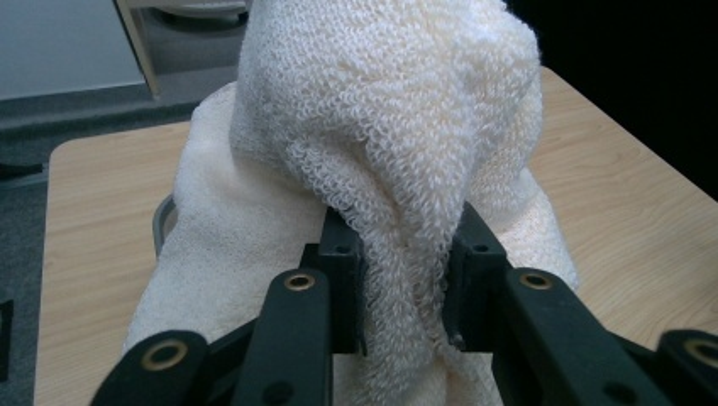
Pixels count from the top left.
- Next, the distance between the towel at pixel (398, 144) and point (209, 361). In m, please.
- 0.052 m.
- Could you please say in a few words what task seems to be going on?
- Gripping or lifting a terry cloth
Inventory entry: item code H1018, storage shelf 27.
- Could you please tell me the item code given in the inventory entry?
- H1018
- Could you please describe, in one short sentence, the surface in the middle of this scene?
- It is a light wood-grain tabletop with a rounded corner.
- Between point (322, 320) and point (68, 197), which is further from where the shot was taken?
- Point (68, 197).
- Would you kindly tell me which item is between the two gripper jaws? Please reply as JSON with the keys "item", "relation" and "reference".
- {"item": "cream-white towel", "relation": "between", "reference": "black gripper jaws"}
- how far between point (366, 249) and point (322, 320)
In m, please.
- 0.025 m.
